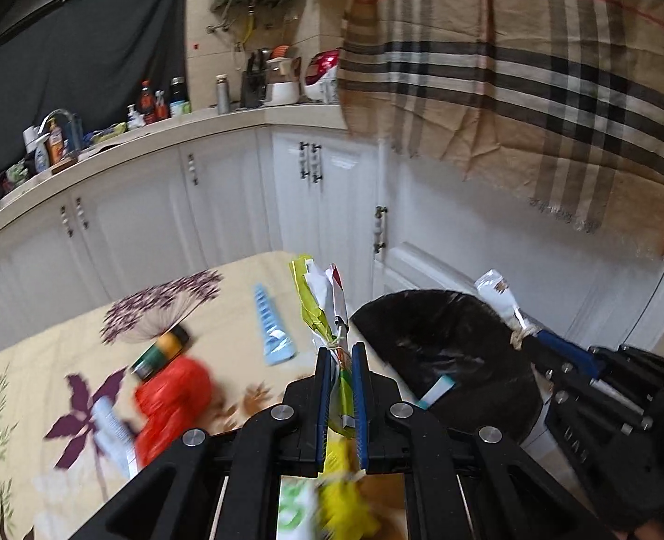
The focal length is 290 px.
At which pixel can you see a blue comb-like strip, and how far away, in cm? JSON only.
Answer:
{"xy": [271, 326], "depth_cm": 25.0}

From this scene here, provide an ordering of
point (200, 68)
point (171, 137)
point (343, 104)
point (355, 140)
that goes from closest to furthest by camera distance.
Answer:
point (343, 104)
point (355, 140)
point (171, 137)
point (200, 68)

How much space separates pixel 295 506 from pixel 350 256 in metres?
0.747

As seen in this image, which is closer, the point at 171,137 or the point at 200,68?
the point at 171,137

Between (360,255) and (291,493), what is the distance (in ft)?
2.270

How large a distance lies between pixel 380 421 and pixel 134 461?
0.167m

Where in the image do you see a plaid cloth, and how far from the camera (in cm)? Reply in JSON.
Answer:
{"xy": [547, 88], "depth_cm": 21.6}

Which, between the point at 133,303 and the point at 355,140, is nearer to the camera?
the point at 133,303

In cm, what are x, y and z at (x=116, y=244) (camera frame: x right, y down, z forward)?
(-78.3, -10.3, 82.5)

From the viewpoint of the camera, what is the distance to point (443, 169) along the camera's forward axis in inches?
18.40

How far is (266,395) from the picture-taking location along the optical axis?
203mm

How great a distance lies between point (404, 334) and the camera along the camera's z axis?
43.5 cm

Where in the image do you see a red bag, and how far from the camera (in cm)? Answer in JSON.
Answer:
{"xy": [173, 401], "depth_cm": 15.4}

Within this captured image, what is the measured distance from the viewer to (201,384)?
0.588 feet

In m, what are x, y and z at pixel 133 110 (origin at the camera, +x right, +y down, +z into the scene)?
(-1.024, -0.832, 1.038)

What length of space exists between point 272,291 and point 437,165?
37.4 cm

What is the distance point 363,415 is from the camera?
0.073 m

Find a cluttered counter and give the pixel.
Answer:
[103, 135]

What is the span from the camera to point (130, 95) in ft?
3.241

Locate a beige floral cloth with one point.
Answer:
(33, 392)

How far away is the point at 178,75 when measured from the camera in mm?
1084

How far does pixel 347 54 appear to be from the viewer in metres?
0.417

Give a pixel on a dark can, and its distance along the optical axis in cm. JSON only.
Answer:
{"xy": [162, 352], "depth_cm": 21.4}
